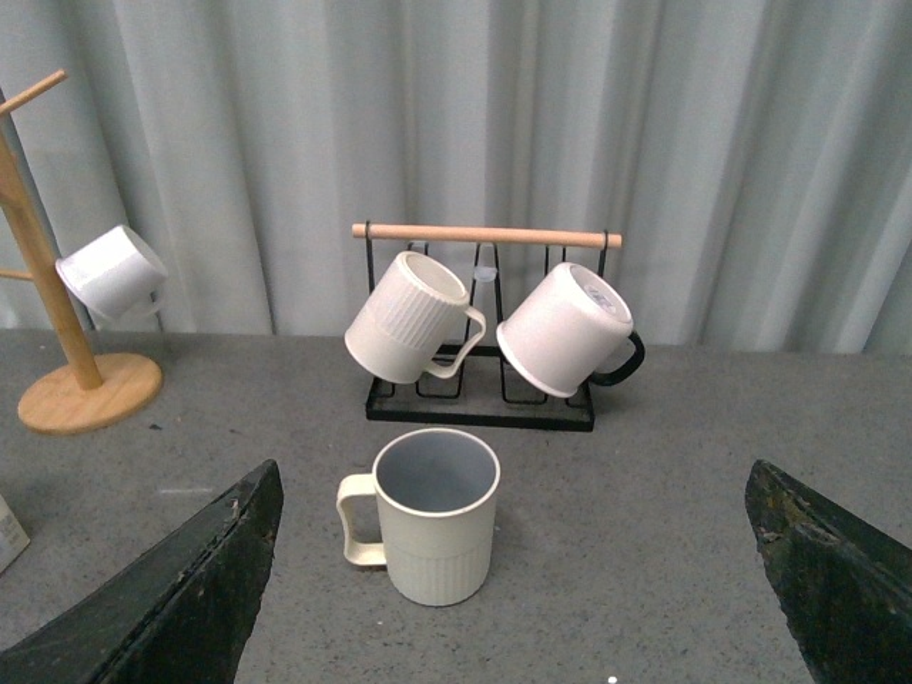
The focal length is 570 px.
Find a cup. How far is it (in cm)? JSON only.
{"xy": [432, 515], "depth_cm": 34.0}
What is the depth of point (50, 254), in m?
0.514
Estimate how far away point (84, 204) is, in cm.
61.0
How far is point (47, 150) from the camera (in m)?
0.575
